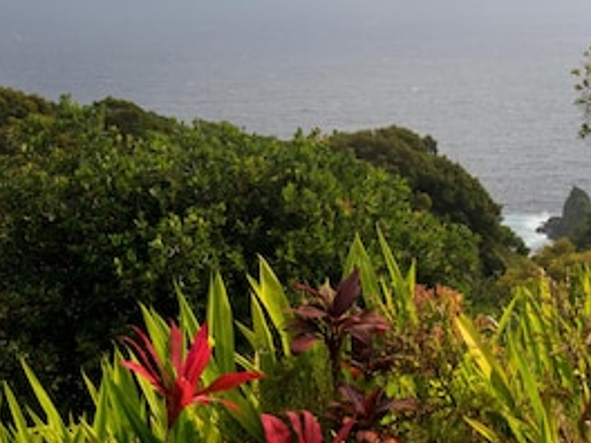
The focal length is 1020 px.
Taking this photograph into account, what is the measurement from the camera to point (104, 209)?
7.68 metres

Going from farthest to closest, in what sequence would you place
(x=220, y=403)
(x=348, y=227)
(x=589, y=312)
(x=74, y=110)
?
(x=74, y=110), (x=348, y=227), (x=589, y=312), (x=220, y=403)

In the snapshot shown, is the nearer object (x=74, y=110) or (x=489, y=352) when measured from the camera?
(x=489, y=352)

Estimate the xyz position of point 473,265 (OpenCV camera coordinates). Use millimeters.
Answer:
(1570, 392, 8964)

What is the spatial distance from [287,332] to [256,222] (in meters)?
3.70

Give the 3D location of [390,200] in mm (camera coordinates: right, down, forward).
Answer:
(734, -162, 7869)

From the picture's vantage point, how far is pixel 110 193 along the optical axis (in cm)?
773

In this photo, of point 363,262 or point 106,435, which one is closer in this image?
point 106,435

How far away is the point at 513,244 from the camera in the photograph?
3615 cm

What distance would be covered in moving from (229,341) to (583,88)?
16713 millimetres

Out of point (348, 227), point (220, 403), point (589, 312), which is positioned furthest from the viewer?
point (348, 227)

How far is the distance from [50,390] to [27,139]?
235 centimetres

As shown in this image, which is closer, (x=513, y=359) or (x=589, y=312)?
(x=513, y=359)

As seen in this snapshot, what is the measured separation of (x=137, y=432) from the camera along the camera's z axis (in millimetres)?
3486

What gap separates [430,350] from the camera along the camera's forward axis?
3.69 m

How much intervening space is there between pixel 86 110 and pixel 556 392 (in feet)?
21.8

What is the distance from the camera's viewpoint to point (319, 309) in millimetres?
3331

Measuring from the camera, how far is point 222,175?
302 inches

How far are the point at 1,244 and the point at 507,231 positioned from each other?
2847cm

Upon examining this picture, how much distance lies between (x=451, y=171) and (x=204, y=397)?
32.8 metres

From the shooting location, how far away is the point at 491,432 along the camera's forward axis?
10.1 feet

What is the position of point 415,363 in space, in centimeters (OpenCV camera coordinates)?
(43, 50, 365)

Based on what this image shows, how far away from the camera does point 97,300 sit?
7543 millimetres
